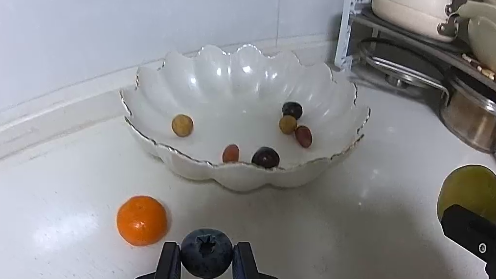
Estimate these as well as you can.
The orange has a width of 43 millimeters.
The distance separating the scalloped white bowl at 235,95 and the blueberry at 205,249 is roughly 343 millimeters.
